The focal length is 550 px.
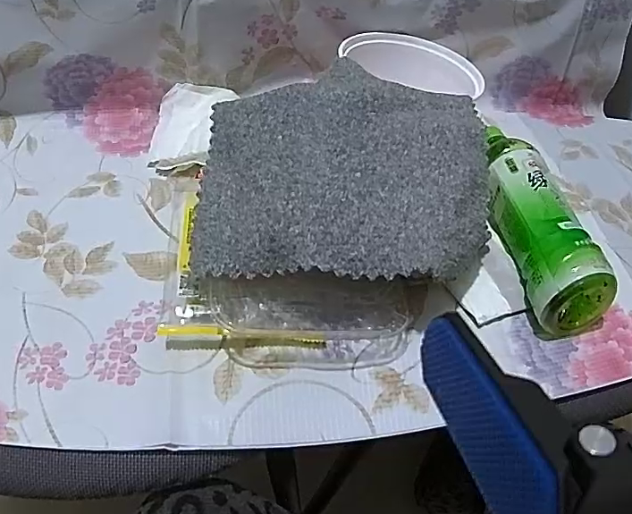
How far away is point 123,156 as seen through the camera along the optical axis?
0.51 meters

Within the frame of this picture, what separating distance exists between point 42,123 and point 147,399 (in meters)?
0.35

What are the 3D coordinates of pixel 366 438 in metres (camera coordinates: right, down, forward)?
(0.037, 0.118, 0.346)

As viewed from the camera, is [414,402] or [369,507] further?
[369,507]

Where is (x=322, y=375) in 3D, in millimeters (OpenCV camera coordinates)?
(6, 79, 364)

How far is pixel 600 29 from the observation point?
1.846 feet

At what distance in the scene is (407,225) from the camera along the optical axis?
0.35 m

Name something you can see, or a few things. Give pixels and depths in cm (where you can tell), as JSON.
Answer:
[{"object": "tissue", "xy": [184, 126], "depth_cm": 50.9}, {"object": "clear plastic tray", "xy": [289, 332]}, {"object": "grey rag", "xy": [342, 180], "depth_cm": 37.0}]

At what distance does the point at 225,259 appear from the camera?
0.35 metres

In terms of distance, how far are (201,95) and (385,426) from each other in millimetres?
365

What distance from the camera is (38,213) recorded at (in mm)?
450

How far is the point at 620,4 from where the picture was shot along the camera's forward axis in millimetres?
540

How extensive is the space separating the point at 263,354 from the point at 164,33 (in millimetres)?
319

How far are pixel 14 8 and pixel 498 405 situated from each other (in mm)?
521

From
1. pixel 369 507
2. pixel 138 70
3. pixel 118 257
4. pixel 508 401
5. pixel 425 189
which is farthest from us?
pixel 369 507

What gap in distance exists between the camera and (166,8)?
1.508 ft

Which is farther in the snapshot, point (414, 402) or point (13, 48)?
point (13, 48)

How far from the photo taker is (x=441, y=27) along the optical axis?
1.803 ft
